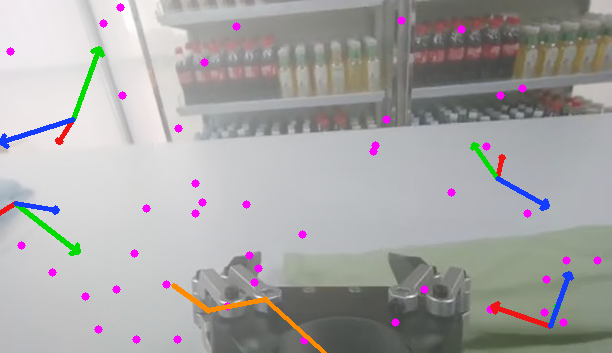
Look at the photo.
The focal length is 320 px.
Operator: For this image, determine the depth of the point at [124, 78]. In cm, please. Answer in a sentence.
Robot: The distance between the lens and the point at [124, 78] is 192 cm.
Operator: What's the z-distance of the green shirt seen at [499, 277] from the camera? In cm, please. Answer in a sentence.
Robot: The estimated depth of the green shirt seen at [499, 277] from the camera is 28 cm.
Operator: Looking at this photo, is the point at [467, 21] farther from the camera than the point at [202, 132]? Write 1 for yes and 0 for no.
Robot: 0
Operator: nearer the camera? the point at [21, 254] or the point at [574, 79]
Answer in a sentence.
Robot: Between the point at [574, 79] and the point at [21, 254], the nearer to the camera turns out to be the point at [21, 254].
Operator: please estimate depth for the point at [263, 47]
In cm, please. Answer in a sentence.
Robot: The estimated depth of the point at [263, 47] from the camera is 126 cm.
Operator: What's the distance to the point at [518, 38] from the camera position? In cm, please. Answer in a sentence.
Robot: The point at [518, 38] lies at roughly 122 cm from the camera.
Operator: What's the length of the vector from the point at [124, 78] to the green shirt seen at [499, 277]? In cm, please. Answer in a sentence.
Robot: The direct distance between the point at [124, 78] and the green shirt seen at [499, 277] works out to 221 cm.
